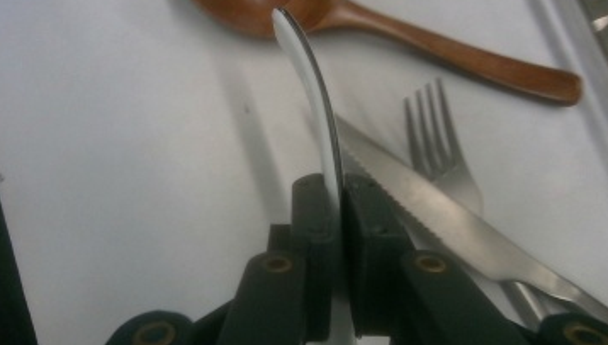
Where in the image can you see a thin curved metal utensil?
(315, 68)

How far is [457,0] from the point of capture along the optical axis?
0.566 feet

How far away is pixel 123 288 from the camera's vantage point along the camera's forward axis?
13.6cm

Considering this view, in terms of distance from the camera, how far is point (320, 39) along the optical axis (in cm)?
16.1

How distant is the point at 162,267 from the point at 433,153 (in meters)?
0.119

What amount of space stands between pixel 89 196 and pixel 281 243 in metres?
0.097

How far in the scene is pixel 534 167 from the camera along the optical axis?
0.537ft

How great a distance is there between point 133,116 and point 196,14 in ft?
0.167

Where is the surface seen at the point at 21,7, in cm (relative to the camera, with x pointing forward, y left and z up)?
(14.8, 11.4, 6.7)

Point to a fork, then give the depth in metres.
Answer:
[440, 145], 0.159 metres

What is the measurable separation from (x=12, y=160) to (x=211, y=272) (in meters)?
0.087

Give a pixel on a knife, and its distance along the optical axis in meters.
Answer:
(450, 221), 0.145 meters

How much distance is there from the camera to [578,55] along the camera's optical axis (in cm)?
17.5

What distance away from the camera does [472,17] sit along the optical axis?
0.565 feet

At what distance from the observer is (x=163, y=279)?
13.8 cm

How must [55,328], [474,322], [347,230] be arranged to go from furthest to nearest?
[55,328], [347,230], [474,322]

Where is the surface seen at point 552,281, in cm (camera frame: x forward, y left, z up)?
(14.8, -10.1, -4.4)

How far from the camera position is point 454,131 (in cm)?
16.2

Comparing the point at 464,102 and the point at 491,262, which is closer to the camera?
the point at 491,262

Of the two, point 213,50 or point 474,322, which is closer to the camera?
point 474,322
